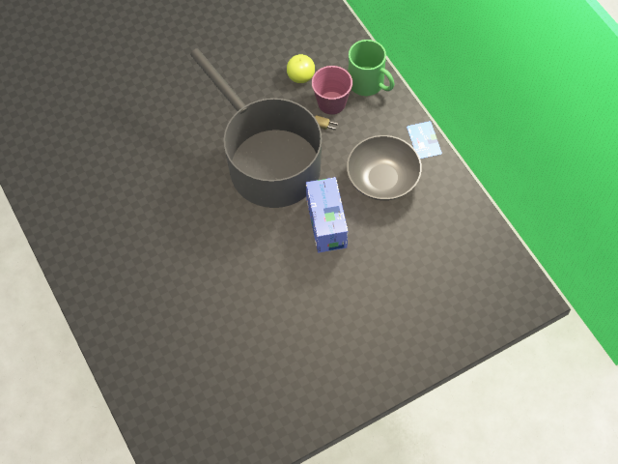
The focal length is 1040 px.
1. Longest side of the mug at pixel (x=368, y=59) — how long?
It measures roughly 0.12 meters.
2. Judging by the image, how wide do you think the mug at pixel (x=368, y=59) is?
About 0.08 meters.
3. Could you tell me how far apart the cup at pixel (x=331, y=88) and the mug at pixel (x=368, y=59) really are?
The distance is about 0.11 meters.
4. Say the depth of the card at pixel (x=424, y=139).
The camera is 2.24 meters from the card at pixel (x=424, y=139).
5. Could you tell me how far apart the card at pixel (x=424, y=139) and the box at pixel (x=326, y=215) really are?
I'd say 0.32 meters.
6. how long the box at pixel (x=326, y=215) is?
0.14 meters, roughly.
7. Let's figure out how wide the card at pixel (x=424, y=139) is.
Around 0.05 meters across.
